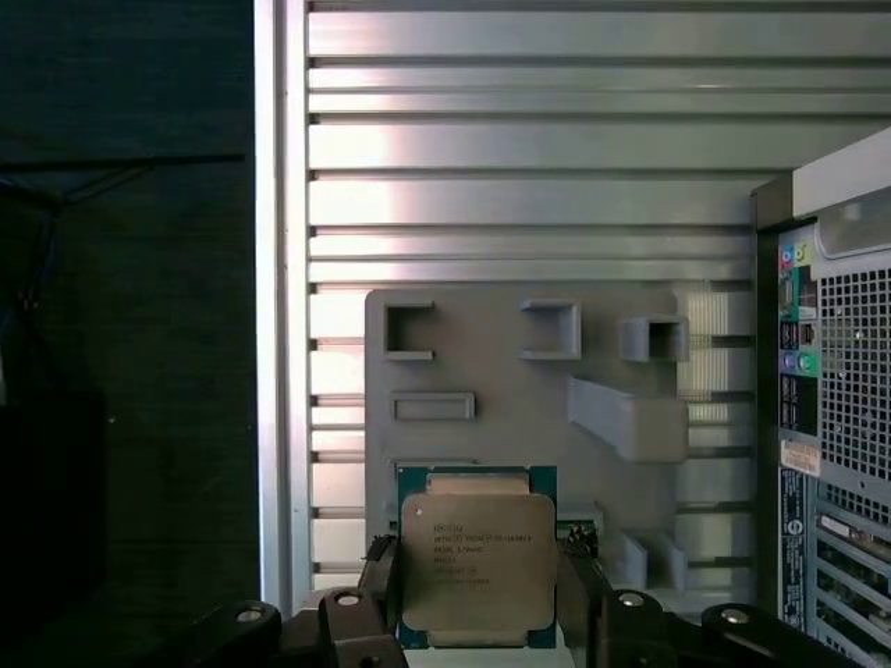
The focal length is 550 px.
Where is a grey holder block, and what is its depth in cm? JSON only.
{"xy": [645, 427], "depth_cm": 24.3}
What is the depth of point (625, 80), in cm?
38.4
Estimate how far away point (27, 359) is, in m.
1.201
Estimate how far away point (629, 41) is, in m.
0.383
